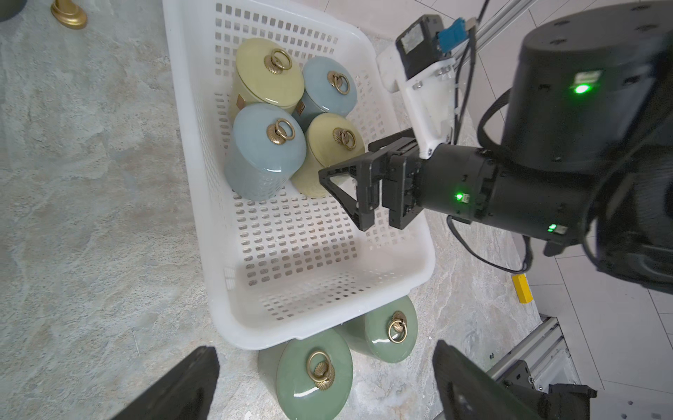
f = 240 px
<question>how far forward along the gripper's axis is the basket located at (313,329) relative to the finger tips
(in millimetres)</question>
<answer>81</answer>
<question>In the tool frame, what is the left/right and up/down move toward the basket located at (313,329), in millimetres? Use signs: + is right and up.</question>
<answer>-13, -87</answer>
